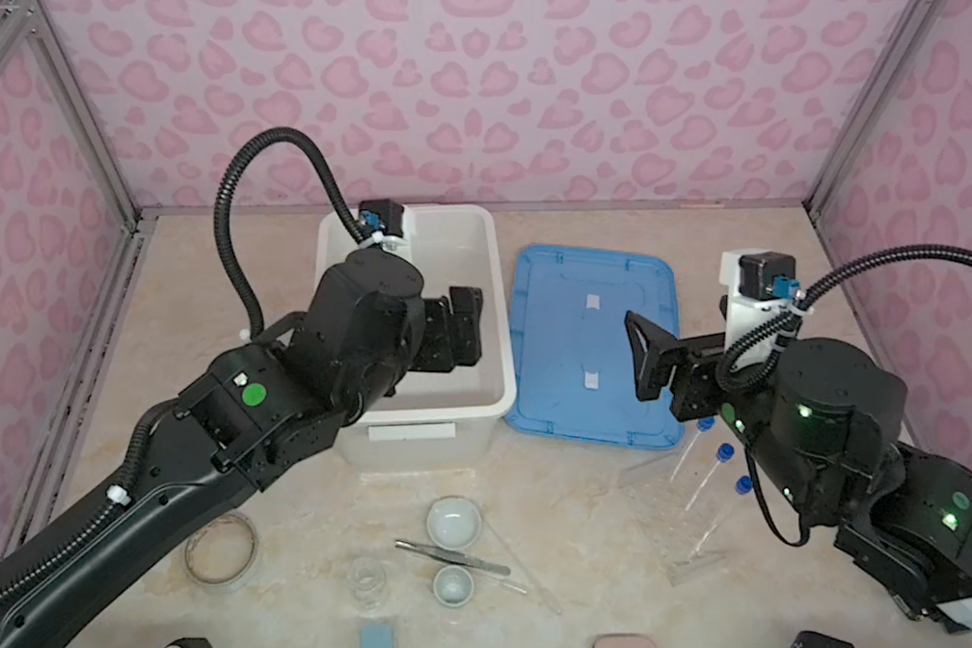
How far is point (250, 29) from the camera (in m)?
1.01
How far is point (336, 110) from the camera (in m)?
1.12
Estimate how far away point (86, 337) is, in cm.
112.8
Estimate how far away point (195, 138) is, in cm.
115.4
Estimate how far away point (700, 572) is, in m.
0.84
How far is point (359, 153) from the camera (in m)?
1.18
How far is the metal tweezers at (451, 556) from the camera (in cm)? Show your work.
Physical size ≈ 14.4 cm
Opposite edges: (392, 541), (510, 570)
Size in the image = √((510 − 392)² + (570 − 541)²) = 122 px
Focal length ≈ 720 px
Distance = focal length × physical size / size in the image = 720 × 14.4 / 122 = 85.0 cm
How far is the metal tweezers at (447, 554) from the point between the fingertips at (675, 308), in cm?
41.9
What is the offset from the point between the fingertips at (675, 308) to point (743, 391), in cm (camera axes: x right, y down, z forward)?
1.5, 5.7, -11.1
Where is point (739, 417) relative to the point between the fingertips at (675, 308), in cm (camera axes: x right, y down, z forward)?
1.0, 7.5, -11.5
